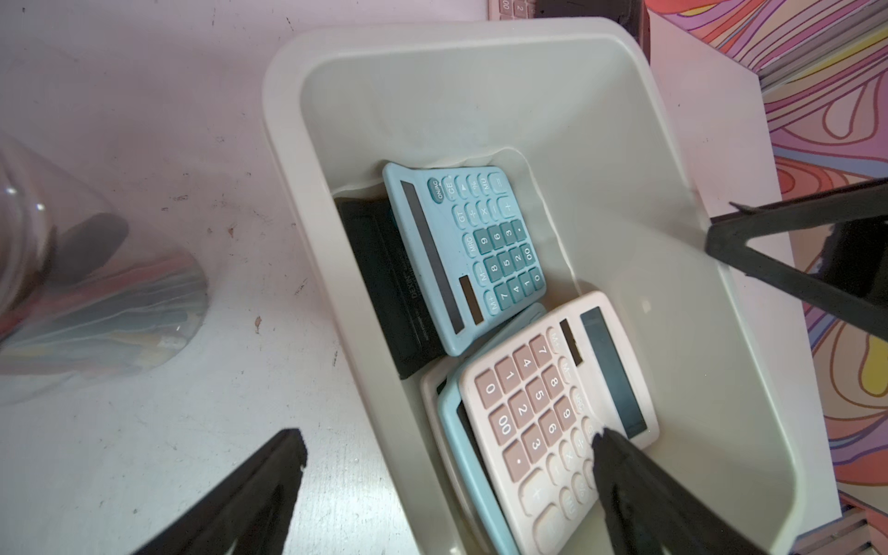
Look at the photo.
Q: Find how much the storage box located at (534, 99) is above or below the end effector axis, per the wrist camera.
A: up by 91 mm
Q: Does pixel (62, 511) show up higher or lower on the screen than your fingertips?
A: lower
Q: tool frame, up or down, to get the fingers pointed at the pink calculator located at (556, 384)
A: down
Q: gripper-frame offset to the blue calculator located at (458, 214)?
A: right by 9 mm, up by 24 mm, forward by 148 mm
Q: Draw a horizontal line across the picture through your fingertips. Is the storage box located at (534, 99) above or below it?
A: above
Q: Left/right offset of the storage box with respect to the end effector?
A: right by 58 mm
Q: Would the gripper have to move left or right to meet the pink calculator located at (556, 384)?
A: right
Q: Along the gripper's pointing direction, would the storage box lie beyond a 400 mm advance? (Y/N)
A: N
